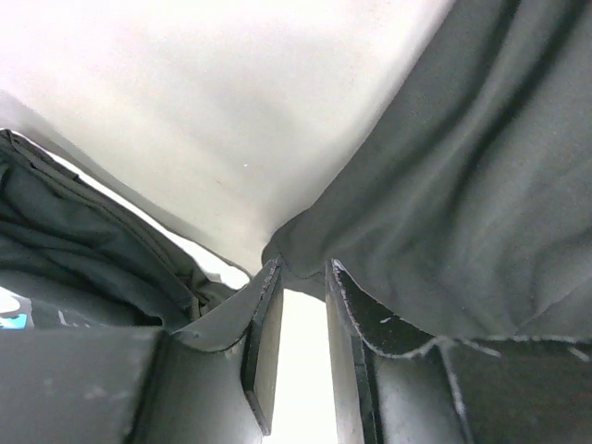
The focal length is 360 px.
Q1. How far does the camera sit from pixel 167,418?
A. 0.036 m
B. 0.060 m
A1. A. 0.036 m

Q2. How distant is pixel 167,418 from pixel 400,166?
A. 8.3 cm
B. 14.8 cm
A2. B. 14.8 cm

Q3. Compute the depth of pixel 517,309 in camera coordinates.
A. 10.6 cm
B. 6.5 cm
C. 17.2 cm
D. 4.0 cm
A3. C. 17.2 cm

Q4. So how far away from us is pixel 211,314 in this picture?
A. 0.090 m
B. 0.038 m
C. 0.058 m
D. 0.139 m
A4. A. 0.090 m

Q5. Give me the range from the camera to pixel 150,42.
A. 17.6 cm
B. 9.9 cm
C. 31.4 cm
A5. A. 17.6 cm

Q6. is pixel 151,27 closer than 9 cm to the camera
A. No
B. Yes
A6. A. No

